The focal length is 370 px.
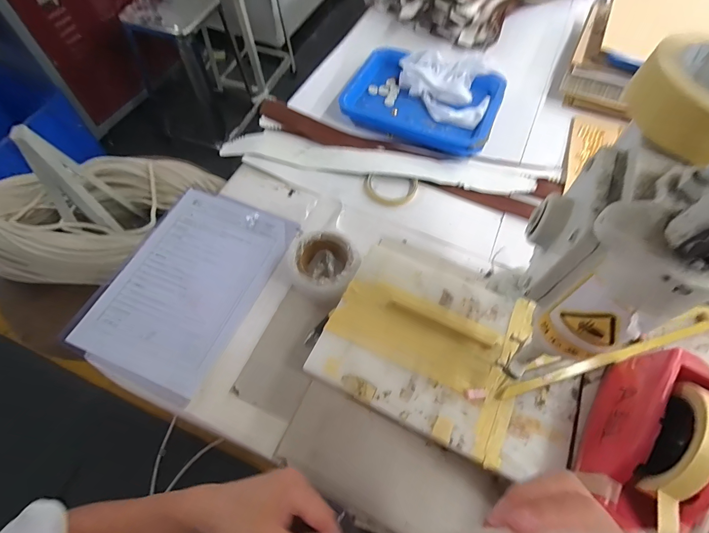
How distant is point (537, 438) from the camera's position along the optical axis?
1.309ft

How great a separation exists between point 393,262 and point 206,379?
0.291m

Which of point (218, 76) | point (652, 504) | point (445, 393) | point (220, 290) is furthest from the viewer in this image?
point (218, 76)

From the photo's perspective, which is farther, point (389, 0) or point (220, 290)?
point (389, 0)

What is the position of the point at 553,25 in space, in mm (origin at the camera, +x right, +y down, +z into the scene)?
(464, -562, 864)

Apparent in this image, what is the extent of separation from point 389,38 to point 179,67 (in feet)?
3.313

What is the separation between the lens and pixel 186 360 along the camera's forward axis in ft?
1.613

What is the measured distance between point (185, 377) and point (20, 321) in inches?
44.44

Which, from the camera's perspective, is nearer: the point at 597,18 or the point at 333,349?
the point at 333,349

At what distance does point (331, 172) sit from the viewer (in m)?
0.644

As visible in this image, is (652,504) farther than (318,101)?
No

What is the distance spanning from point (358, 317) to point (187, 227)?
1.070ft

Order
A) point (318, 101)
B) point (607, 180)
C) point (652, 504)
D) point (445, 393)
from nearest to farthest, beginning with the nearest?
1. point (607, 180)
2. point (652, 504)
3. point (445, 393)
4. point (318, 101)

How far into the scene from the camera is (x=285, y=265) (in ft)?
1.845

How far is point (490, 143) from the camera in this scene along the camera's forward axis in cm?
68.5

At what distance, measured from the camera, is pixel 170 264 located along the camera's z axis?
55.4cm

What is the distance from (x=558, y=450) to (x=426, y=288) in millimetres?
226

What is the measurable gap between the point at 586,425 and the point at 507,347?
0.110 metres

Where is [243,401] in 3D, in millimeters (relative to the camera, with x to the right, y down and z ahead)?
(-141, 172, 466)

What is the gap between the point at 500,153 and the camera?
678mm

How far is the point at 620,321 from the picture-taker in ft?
0.773

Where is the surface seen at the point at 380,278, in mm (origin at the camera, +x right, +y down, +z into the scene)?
(34, 16, 488)

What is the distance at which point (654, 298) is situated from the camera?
0.691 ft
